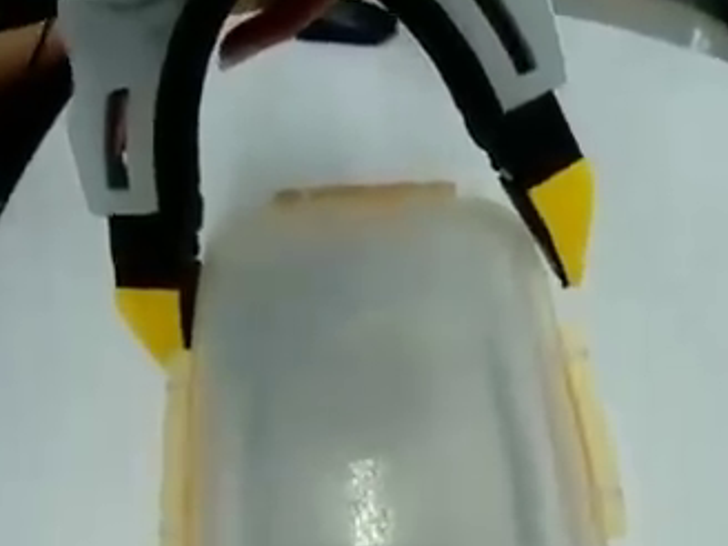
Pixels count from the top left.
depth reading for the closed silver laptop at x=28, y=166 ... not visible
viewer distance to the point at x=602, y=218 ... 0.255 metres
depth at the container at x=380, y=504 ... 0.126 metres
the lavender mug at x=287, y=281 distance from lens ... no lavender mug in this image
